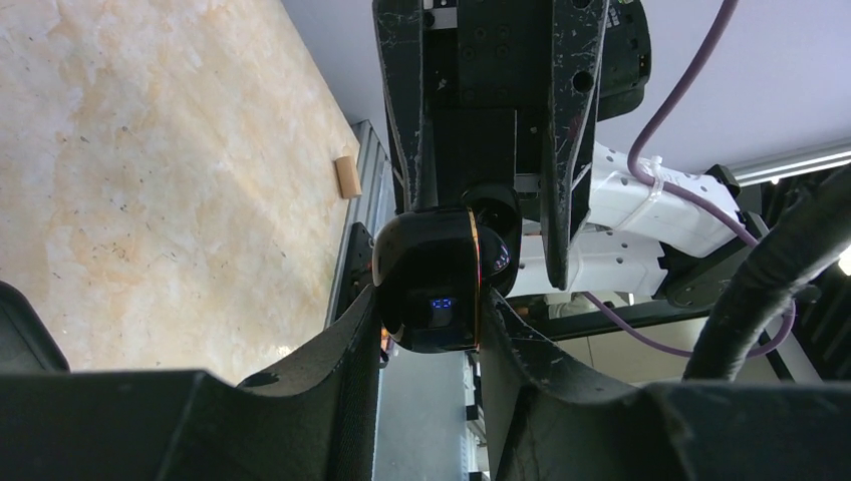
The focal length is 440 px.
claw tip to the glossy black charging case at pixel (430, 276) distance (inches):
1.1
